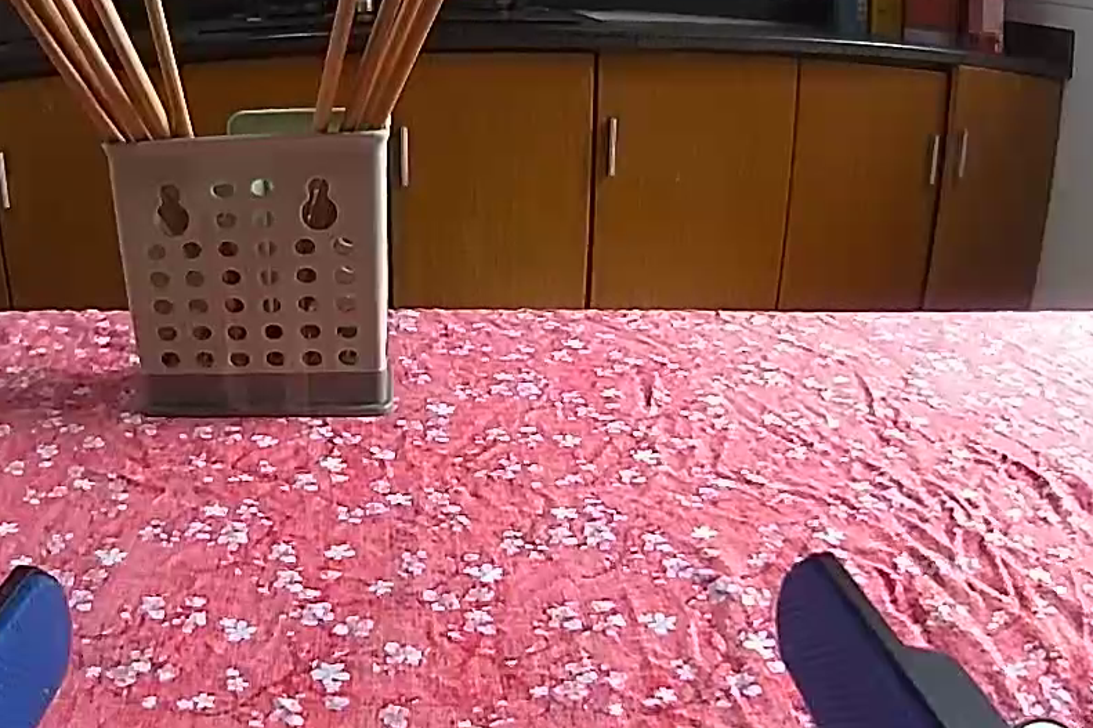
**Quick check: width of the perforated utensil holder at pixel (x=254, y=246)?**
12.9 cm

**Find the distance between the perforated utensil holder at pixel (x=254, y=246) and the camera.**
39.5 cm

